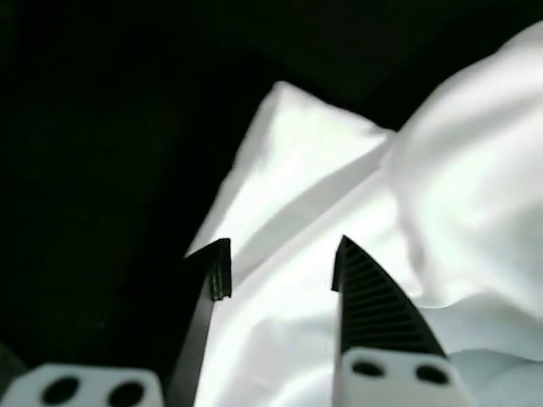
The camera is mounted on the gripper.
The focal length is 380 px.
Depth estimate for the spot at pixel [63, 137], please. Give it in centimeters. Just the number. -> 18.6
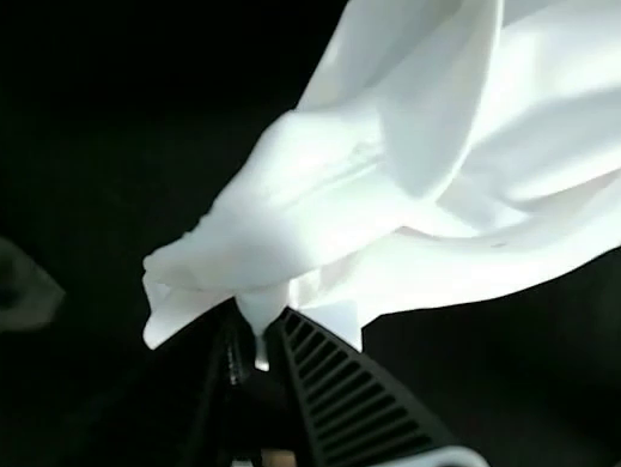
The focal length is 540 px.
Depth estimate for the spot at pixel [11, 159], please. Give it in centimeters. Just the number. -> 22.8
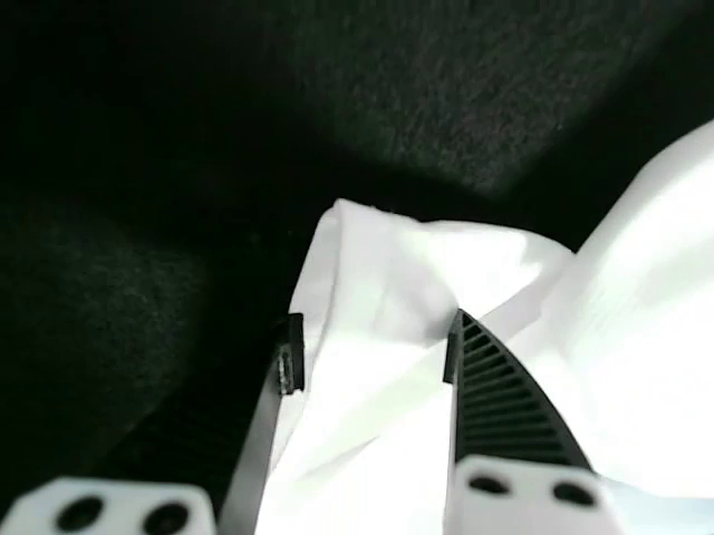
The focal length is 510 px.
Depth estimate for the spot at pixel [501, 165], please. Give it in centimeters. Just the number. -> 12.7
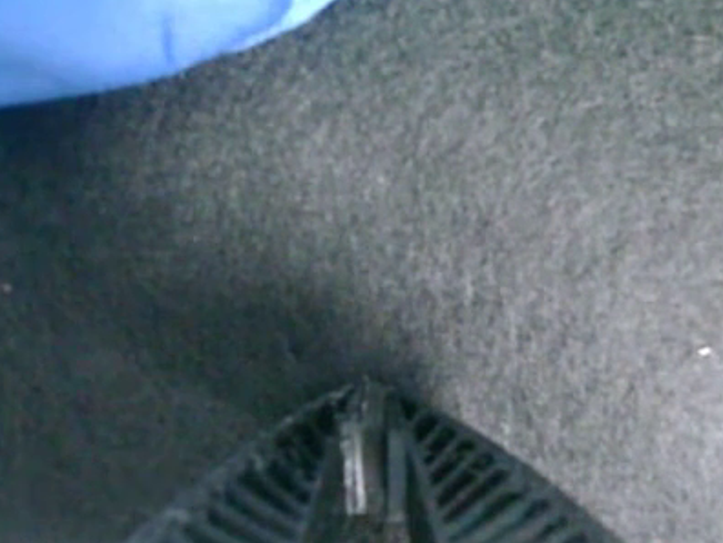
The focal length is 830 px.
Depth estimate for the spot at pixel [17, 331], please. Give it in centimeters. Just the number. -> 13.0
